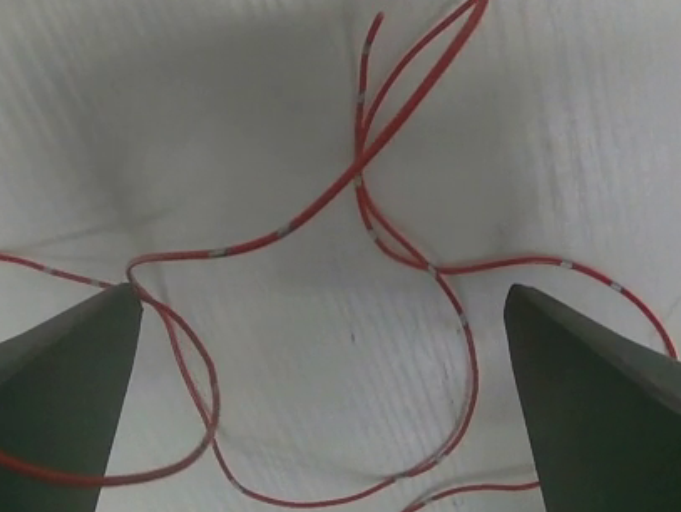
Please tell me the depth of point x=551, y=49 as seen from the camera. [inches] 5.9 inches
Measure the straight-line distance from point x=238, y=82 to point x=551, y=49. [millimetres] 75 millimetres
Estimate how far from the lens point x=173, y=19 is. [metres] 0.149 metres
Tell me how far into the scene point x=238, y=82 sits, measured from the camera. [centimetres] 15.6 centimetres
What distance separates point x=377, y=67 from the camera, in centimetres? 15.4 centimetres
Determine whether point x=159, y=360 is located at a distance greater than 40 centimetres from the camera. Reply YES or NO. NO
